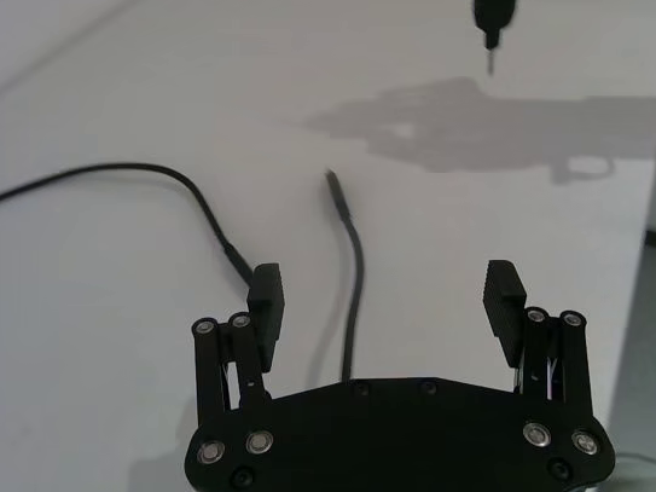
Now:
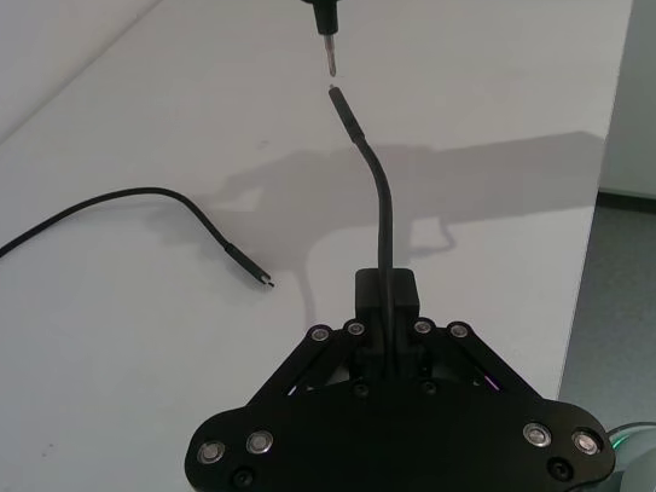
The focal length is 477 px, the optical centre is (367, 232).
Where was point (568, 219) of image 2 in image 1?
[617, 232]
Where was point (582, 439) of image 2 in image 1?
on the gripper
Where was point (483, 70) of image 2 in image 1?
[527, 72]
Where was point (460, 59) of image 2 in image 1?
[503, 58]
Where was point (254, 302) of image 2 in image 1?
hidden
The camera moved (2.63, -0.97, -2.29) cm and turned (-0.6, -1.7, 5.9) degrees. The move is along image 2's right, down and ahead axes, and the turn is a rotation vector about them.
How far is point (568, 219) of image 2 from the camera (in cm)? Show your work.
Match in image 1: (617, 232)
Lens distortion: small
Corrected for the turn = (617, 232) rotated by (0.6, 1.7, -5.9) degrees = (634, 200)
Parallax in x = 634 - 568 = 66 px
Pixels from centre = 634 - 367 = 267 px
Depth = (focal length * move right - pixels from centre * move ahead) / parallax = (477 * 2.63 - 267 * (-2.29)) / 66 = (1254.51 - (-611.43)) / 66 = 1865.94 / 66 = 28.3 cm
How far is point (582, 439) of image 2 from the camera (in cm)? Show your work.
Match in image 1: it moves with the camera, so can't triangulate
Depth ~ 10.3 cm
